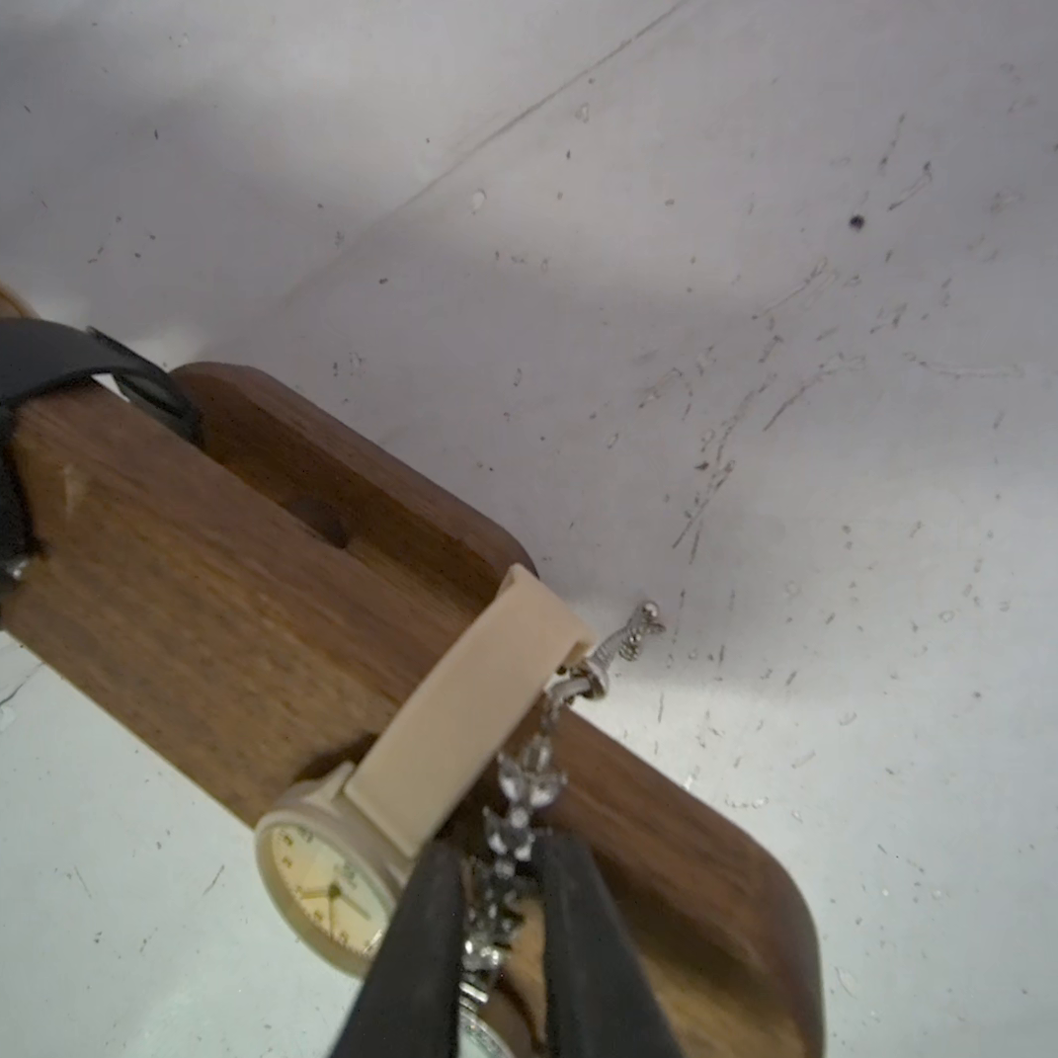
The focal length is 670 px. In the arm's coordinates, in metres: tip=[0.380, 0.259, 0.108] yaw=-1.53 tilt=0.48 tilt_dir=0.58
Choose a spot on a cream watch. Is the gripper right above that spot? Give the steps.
Cream watch: at (345, 830)
Spot straight below the gripper: (499, 877)
Error right in the picture: about -0.022 m
Error up in the picture: about 0.005 m
Picture right, in the arm's axes = (cos(yaw), sin(yaw)) = (cos(-1.53), sin(-1.53)) = (0.041, -0.999)
Picture up, in the arm's axes = (-sin(yaw), cos(yaw)) = (0.999, 0.041)
Move = error right * picture right + error up * picture up = -0.022 * (0.041, -0.999) + 0.005 * (0.999, 0.041) = (0.004, 0.022) m
New position = tip + move = (0.380, 0.259) + (0.004, 0.022) = (0.384, 0.281) m
Distance to move = sqrt(0.004^2 + 0.022^2) = 0.022 m
Lined up (within 0.02 m)? 0.022 >= 0.02, so no
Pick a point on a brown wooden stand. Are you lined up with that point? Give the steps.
Brown wooden stand: at (253, 583)
Spot straight below the gripper: (499, 877)
Error right in the picture: about -0.042 m
Error up in the picture: about 0.037 m
Picture right, in the arm's axes = (cos(yaw), sin(yaw)) = (cos(-1.53), sin(-1.53)) = (0.041, -0.999)
Picture up, in the arm's axes = (-sin(yaw), cos(yaw)) = (0.999, 0.041)
Move = error right * picture right + error up * picture up = -0.042 * (0.041, -0.999) + 0.037 * (0.999, 0.041) = (0.035, 0.043) m
New position = tip + move = (0.380, 0.259) + (0.035, 0.043) = (0.415, 0.302) m
Distance to move = sqrt(0.035^2 + 0.043^2) = 0.055 m
Lined up (within 0.02 m)? 0.055 >= 0.02, so no
